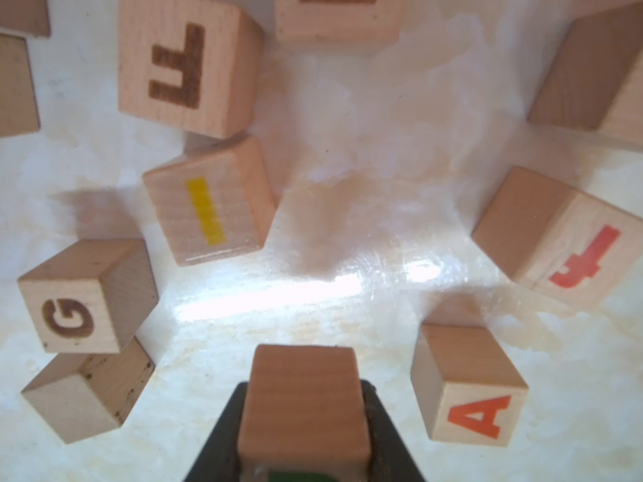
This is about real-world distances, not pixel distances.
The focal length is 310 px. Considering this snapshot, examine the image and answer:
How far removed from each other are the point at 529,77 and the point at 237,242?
107 millimetres

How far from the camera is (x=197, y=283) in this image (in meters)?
0.133

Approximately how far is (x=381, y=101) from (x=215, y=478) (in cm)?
10.7

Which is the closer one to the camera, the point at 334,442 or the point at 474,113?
the point at 334,442

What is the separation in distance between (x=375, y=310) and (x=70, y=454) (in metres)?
0.193

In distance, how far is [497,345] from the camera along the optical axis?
0.132 m

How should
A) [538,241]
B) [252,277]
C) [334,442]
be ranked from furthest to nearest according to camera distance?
[252,277]
[538,241]
[334,442]

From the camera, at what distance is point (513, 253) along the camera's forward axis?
103mm

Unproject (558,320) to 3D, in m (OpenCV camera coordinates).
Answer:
(0.099, 0.031, 0.142)

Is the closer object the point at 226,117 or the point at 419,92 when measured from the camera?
the point at 226,117

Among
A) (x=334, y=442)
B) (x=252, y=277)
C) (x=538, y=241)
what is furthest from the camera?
(x=252, y=277)

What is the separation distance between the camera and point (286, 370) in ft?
0.269

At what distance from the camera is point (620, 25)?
83 millimetres

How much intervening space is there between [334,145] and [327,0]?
45 mm

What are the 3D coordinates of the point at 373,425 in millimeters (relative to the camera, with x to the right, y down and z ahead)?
(12, 40, 77)

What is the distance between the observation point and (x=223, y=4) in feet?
0.227

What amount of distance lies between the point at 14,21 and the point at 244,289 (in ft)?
0.366

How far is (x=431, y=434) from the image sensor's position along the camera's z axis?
12.6cm

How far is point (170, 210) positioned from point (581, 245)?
0.390 ft

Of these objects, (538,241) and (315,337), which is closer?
(538,241)

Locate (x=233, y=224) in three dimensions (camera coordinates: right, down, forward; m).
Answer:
(-0.026, -0.005, 0.091)

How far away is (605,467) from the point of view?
177mm

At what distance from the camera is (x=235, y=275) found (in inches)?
5.16
